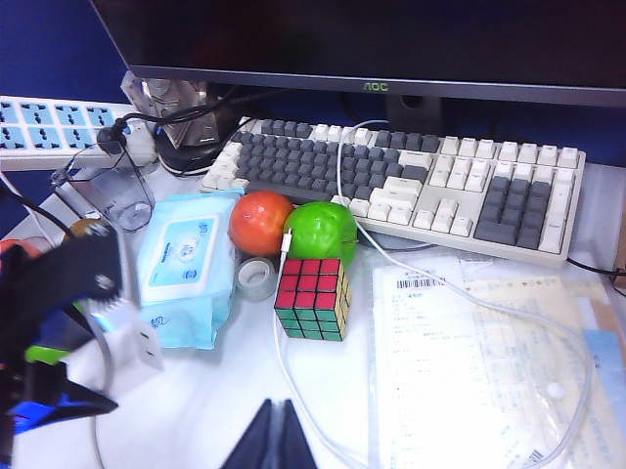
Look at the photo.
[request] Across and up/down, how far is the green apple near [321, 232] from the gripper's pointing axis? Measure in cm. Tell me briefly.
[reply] Move 0.5 centimetres right and 14.9 centimetres down.
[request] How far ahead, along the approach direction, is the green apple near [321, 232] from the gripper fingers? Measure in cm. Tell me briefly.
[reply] Approximately 31.6 centimetres.
